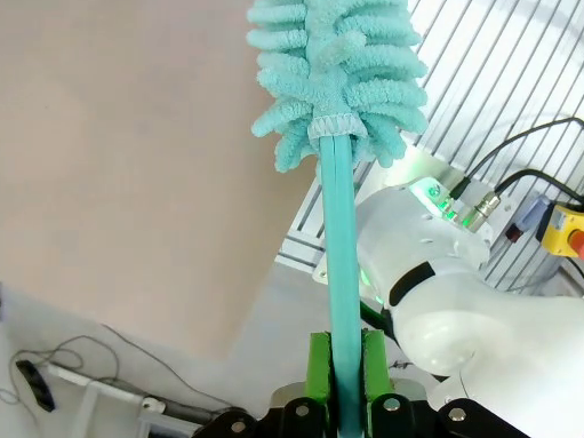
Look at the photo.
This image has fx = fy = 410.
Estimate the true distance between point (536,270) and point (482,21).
0.428 meters
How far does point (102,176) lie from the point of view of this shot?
0.384 meters
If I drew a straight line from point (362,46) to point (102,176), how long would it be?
0.341 meters
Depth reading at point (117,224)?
0.408 meters
